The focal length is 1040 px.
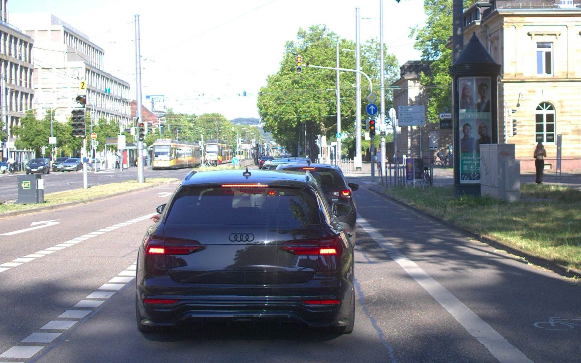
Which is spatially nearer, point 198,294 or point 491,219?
point 198,294

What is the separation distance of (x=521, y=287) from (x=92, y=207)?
1931cm

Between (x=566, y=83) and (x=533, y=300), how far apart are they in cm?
5761

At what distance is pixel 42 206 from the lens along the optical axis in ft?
92.3

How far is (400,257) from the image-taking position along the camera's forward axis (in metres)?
16.7

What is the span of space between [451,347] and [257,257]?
1.87 m

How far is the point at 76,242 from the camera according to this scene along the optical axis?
1871 centimetres

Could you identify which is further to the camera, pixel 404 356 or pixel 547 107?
pixel 547 107

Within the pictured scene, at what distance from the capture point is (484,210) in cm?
2637

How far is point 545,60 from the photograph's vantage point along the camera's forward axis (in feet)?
219

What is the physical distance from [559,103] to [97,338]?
6123 centimetres

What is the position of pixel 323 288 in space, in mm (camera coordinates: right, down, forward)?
(278, 871, 8192)

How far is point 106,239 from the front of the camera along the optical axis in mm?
19377

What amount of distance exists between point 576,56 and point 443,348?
6134cm

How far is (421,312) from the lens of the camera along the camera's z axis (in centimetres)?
1059

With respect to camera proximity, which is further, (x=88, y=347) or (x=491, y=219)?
(x=491, y=219)

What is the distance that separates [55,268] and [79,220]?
10.4 meters

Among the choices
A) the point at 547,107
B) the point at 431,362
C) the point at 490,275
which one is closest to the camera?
the point at 431,362

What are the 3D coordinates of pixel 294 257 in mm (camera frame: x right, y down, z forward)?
(44, 618, 8127)

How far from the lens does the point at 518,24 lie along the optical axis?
66.6m

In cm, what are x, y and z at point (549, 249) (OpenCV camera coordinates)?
(402, 110, 1598)

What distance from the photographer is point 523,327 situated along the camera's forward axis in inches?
375

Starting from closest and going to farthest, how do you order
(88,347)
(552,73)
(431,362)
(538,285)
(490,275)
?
(431,362) → (88,347) → (538,285) → (490,275) → (552,73)
